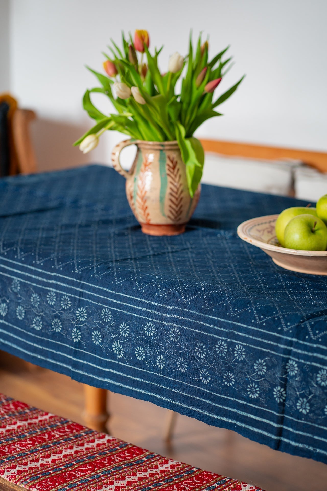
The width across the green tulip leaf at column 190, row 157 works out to 4 centimetres.
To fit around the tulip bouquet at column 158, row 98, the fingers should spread 30 centimetres.
